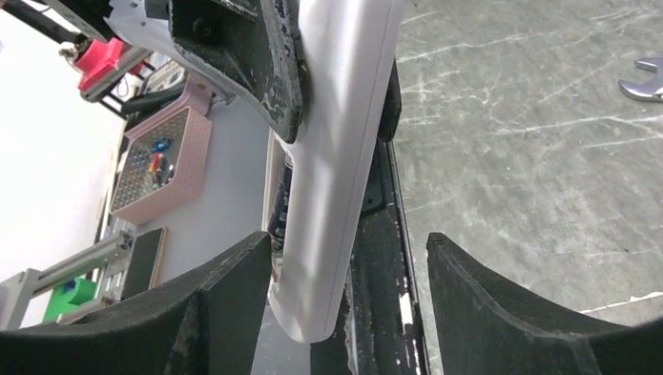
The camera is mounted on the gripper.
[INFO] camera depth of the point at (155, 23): 42.8cm
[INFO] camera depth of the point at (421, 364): 36.1cm
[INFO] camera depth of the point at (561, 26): 43.9cm
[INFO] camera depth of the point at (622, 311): 29.1cm
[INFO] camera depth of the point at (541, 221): 35.6cm
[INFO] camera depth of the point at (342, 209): 12.4cm
